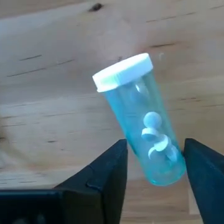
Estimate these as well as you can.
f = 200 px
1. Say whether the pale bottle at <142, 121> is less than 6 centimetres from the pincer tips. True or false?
True
